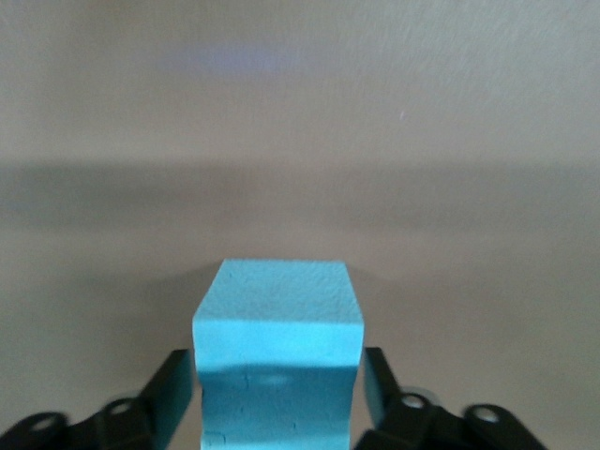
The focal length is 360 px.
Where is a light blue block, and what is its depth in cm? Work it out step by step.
Position in the image: (277, 327)
Endpoints: (195, 354), (359, 354)
Size in the image = 359 - 195 = 164 px
Actual size: about 5.5 cm
Distance = focal length * actual size / size in the image = 360 * 5.5 / 164 = 12.1 cm
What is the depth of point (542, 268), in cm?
17.9
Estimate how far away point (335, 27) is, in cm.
14.5
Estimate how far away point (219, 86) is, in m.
0.149
